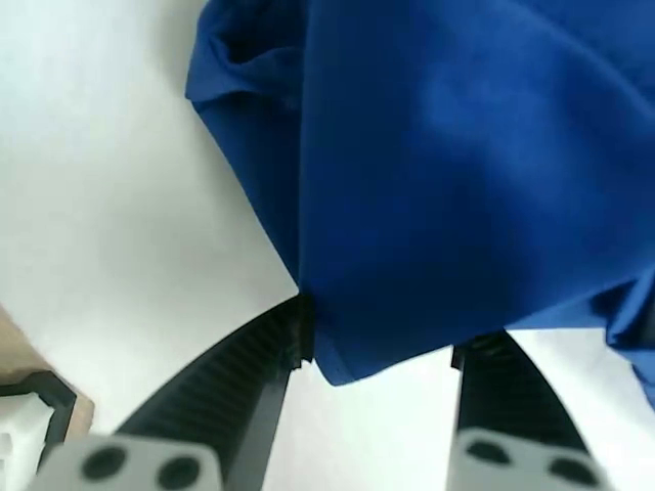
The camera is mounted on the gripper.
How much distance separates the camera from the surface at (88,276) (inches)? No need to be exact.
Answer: 6 in
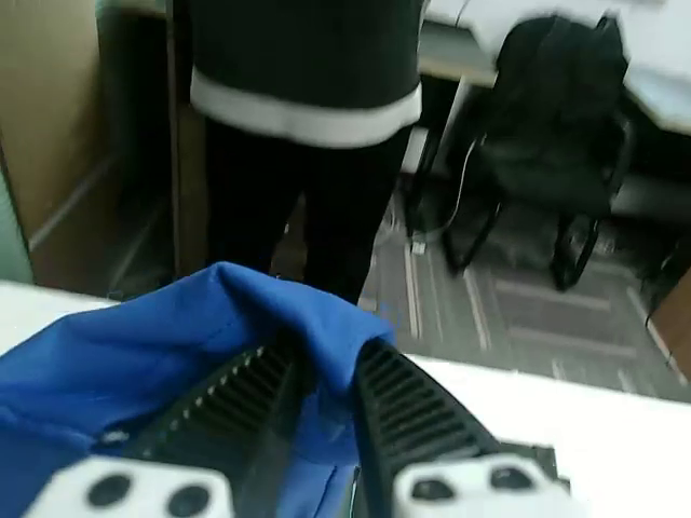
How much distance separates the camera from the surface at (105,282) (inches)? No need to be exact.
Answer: 59 in
